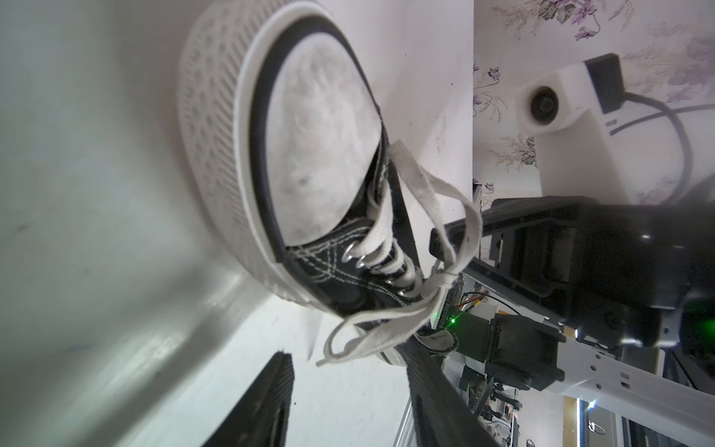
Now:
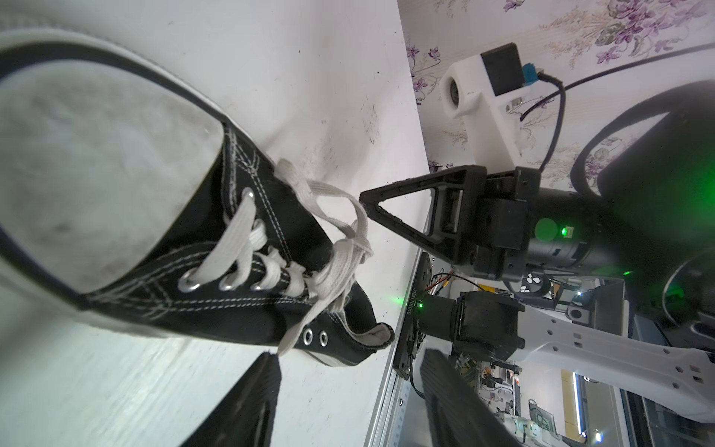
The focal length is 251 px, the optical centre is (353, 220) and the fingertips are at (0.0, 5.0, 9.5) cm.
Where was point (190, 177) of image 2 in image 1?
[367, 155]
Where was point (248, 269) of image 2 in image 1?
[388, 251]
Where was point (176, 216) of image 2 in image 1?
[358, 188]
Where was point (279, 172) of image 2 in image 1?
[398, 164]
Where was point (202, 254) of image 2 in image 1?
[366, 229]
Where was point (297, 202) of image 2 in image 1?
[401, 196]
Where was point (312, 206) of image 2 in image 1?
[425, 203]
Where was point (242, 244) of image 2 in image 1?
[389, 226]
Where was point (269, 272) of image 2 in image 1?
[398, 257]
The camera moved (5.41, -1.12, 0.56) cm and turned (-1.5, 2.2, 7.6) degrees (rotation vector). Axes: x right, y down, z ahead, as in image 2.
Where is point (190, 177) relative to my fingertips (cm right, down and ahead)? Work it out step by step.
Same point in image 1: (367, 155)
Lens distortion: small
Corrected for the turn = (367, 155) rotated by (1.5, -2.2, -7.6) degrees = (348, 147)
Shift in x = 348 - 190 = 158 px
Pixels from centre = 348 - 353 = -5 px
Depth = (focal length * move right - pixels from centre * move ahead) / shift = (251 * 5.41 - (-5) * 0.56) / 158 = (1357.91 - (-2.8)) / 158 = 1360.71 / 158 = 8.6 cm
Right of the camera = (x - centre x) * depth / focal length = (190 - 353) * 8.6 / 251 = -5.6 cm
Down from the camera = (y - centre y) * depth / focal length = (177 - 220) * 8.6 / 251 = -1.5 cm
From the fingertips = (right, down, depth) - fingertips = (-5.6, -1.5, 8.6) - (0.0, 5.0, 9.5) = (-5.6, -6.5, -0.9) cm
Between the fingers? no
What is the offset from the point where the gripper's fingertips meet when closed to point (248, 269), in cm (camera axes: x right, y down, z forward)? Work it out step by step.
Same point in image 1: (388, 251)
Lens distortion: small
Corrected for the turn = (388, 251) rotated by (1.5, -2.2, -7.6) degrees = (381, 240)
Shift in x = 381 - 248 = 133 px
Pixels from centre = 381 - 353 = 28 px
Depth = (focal length * move right - pixels from centre * move ahead) / shift = (251 * 5.41 - 28 * 0.56) / 133 = (1357.91 - 15.68) / 133 = 1342.23 / 133 = 10.1 cm
Right of the camera = (x - centre x) * depth / focal length = (248 - 353) * 10.1 / 251 = -4.2 cm
Down from the camera = (y - centre y) * depth / focal length = (269 - 220) * 10.1 / 251 = 2.0 cm
From the fingertips = (right, down, depth) - fingertips = (-4.2, 2.0, 10.1) - (0.0, 5.0, 9.5) = (-4.2, -3.0, 0.6) cm
Between the fingers? no
